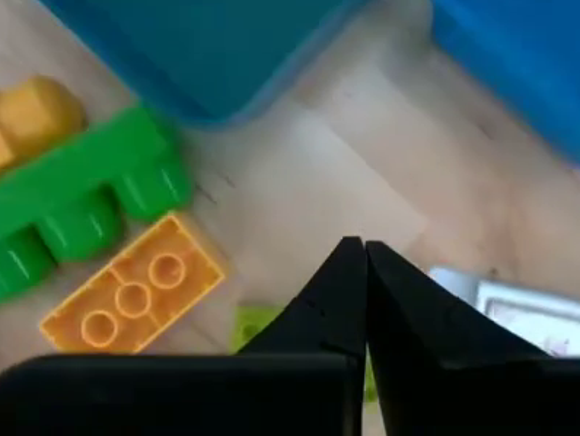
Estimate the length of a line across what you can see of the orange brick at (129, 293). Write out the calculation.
Actual size: about 3.2 cm
Edges: (105, 265), (164, 333)
Size in pixels = sqrt((164 - 105)^2 + (333 - 265)^2) = 90 px
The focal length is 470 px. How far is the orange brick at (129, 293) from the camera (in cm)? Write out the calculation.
Depth = focal length * actual size / size in pixels = 470 * 3.2 / 90 = 16.7 cm
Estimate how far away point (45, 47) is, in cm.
19.5
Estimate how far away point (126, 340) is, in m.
0.171
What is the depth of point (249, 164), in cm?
19.6
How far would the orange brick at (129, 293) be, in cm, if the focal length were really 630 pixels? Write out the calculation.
Depth = focal length * actual size / size in pixels = 630 * 3.2 / 90 = 22.4 cm
